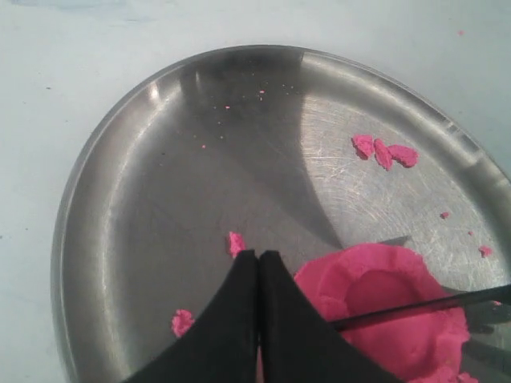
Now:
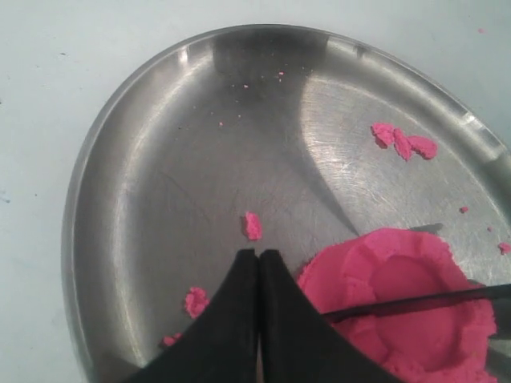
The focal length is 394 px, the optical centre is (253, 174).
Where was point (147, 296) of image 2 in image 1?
[134, 321]
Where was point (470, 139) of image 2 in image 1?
[449, 146]
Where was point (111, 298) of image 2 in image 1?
[99, 325]
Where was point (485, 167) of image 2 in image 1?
[465, 172]
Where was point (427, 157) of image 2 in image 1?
[408, 165]
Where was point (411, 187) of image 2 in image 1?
[392, 197]
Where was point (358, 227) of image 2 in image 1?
[341, 239]
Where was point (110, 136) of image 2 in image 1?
[94, 168]
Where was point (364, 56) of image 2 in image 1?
[343, 69]
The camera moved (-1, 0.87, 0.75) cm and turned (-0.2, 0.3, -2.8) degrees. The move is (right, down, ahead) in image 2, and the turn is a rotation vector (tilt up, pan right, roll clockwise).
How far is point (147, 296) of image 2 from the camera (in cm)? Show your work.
Match in image 1: (134, 321)
Lens distortion: small
With the camera's turn undone = (134, 321) rotated by (0.2, -0.3, 2.8) degrees = (125, 314)
Parallax in x = 125 - 147 = -22 px
Pixels from centre = 125 - 253 = -128 px
Depth = (focal length * move right - pixels from centre * move ahead) / parallax = (394 * (-1) - (-128) * 0.75) / (-22) = (-394 - (-96)) / (-22) = -298 / (-22) = 13.5 cm
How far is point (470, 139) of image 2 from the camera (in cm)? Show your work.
Match in image 1: (449, 146)
Lens distortion: small
With the camera's turn undone = (449, 146) rotated by (0.2, -0.3, 2.8) degrees = (448, 154)
Parallax in x = 448 - 470 = -22 px
Pixels from centre = 448 - 253 = 195 px
Depth = (focal length * move right - pixels from centre * move ahead) / parallax = (394 * (-1) - 195 * 0.75) / (-22) = (-394 - 146.25) / (-22) = -540.25 / (-22) = 24.6 cm
